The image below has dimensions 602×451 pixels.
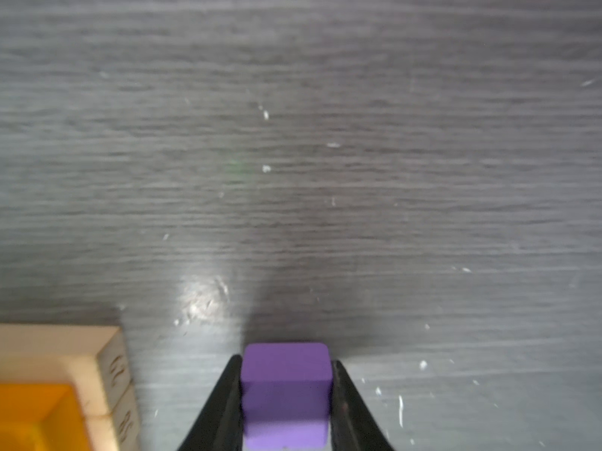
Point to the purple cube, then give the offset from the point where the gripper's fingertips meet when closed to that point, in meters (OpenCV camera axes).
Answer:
(285, 390), offset (-0.001, -0.003, -0.016)

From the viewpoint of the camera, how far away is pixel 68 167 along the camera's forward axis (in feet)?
0.246

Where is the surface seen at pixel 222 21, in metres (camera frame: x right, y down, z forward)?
(-0.021, -0.051, 0.067)

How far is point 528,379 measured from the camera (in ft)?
0.364

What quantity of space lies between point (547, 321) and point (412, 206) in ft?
0.247

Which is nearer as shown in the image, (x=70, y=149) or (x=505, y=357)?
(x=70, y=149)

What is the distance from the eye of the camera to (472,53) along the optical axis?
2.88 inches

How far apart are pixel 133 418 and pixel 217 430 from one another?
0.069 meters

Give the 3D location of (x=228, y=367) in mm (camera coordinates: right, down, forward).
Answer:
(-24, 43, 82)

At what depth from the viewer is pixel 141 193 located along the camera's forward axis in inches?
3.09

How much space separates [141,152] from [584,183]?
143mm

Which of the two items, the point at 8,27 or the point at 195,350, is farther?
the point at 195,350

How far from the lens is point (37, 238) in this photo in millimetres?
80

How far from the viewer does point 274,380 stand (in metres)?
0.077

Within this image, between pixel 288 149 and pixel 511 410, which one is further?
pixel 511 410

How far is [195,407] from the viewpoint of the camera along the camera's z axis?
0.345ft

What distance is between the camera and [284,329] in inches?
3.79

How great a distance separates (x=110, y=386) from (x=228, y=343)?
4.2cm
